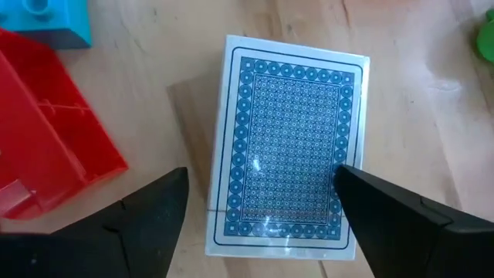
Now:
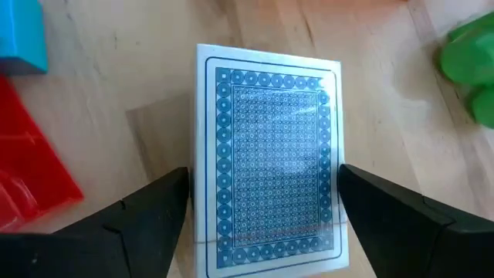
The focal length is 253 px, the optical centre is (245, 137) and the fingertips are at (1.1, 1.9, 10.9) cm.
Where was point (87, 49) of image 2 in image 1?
[128, 23]
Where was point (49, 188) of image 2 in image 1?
[97, 157]
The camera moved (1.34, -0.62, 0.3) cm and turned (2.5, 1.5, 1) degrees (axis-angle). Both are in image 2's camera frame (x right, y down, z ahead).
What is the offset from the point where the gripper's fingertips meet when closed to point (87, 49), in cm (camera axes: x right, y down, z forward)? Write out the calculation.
In image 1: (128, 23)
Lens distortion: small
Without the rotation = (128, 23) rotated by (-2.5, -1.5, -1) degrees = (120, 37)
Disparity in x = 120 - 87 = 33 px
Pixels from centre = 120 - 245 = -125 px
Depth = (focal length × move right - pixels from centre × move ahead) / disparity = (253 × 1.34 - (-125) × 0.3) / 33 = (339.02 - (-37.5)) / 33 = 376.52 / 33 = 11.4 cm
Right of the camera = (x - centre x) × depth / focal length = (87 - 245) × 11.4 / 253 = -7.1 cm
Down from the camera = (y - centre y) × depth / focal length = (49 - 137) × 11.4 / 253 = -4.0 cm
Offset = (right, down, depth) - fingertips = (-7.1, -4.0, 11.4) - (1.1, 1.9, 10.9) = (-8.2, -5.9, 0.5) cm
Would the fingertips close on that exact spot? no
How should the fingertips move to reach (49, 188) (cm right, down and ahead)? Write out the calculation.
In image 1: (97, 157)
Lens distortion: small
Without the rotation = (97, 157) rotated by (-2.5, -1.5, -1) degrees = (88, 171)
Disparity in x = 88 - 49 = 39 px
Pixels from centre = 88 - 245 = -157 px
Depth = (focal length × move right - pixels from centre × move ahead) / disparity = (253 × 1.34 - (-157) × 0.3) / 39 = (339.02 - (-47.1)) / 39 = 386.12 / 39 = 9.9 cm
Right of the camera = (x - centre x) × depth / focal length = (49 - 245) × 9.9 / 253 = -7.7 cm
Down from the camera = (y - centre y) × depth / focal length = (188 - 137) × 9.9 / 253 = 2.0 cm
Offset = (right, down, depth) - fingertips = (-7.7, 2.0, 9.9) - (1.1, 1.9, 10.9) = (-8.8, 0.1, -1.0) cm
Would the fingertips close on that exact spot? no
